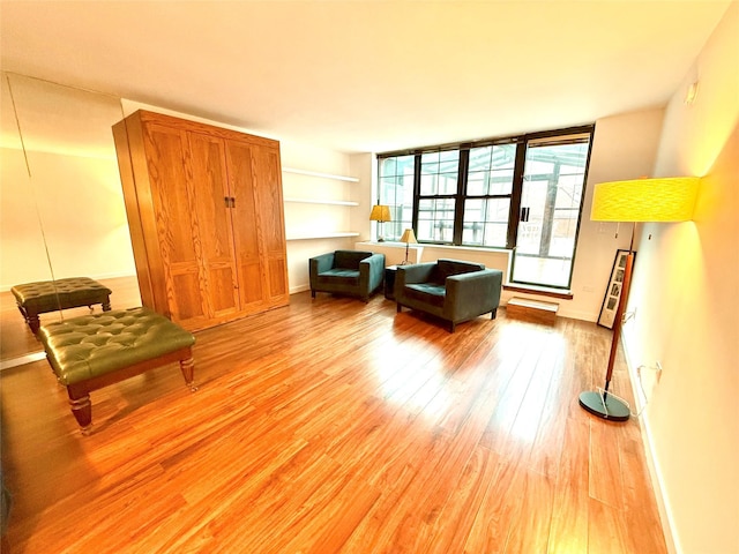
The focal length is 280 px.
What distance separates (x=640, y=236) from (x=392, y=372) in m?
3.15

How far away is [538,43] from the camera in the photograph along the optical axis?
6.05 ft

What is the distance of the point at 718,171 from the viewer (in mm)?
1326

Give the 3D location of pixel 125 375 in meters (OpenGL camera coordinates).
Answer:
(-1.55, -0.63, -1.81)

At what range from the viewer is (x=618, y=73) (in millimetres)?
2223

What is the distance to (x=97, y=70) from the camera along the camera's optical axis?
7.30 feet

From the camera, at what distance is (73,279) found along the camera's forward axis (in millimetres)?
2551

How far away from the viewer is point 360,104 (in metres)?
2.92

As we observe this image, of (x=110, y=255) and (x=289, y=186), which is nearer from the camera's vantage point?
(x=110, y=255)

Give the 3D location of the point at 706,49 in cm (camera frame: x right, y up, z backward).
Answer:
(216, 146, -183)

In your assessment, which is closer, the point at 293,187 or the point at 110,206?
the point at 110,206

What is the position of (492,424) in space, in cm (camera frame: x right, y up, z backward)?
(78, -94, -181)

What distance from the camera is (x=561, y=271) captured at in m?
3.85

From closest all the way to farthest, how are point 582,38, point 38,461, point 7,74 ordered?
point 38,461 < point 582,38 < point 7,74

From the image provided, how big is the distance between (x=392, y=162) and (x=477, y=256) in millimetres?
2377

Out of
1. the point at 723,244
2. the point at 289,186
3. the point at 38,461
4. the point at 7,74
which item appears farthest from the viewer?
the point at 289,186

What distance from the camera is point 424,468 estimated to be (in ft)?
4.90

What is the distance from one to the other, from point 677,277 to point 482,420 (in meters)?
1.49

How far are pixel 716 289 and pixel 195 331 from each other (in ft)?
12.8

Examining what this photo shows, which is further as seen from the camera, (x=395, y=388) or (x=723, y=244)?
(x=395, y=388)

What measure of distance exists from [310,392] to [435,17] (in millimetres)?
2514

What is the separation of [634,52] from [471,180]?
245cm

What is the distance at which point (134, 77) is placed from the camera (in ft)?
7.70
